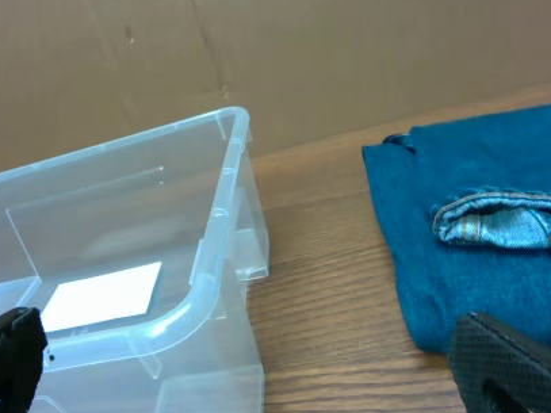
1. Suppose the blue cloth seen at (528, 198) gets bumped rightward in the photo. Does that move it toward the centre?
no
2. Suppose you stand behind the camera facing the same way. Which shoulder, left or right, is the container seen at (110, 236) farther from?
right
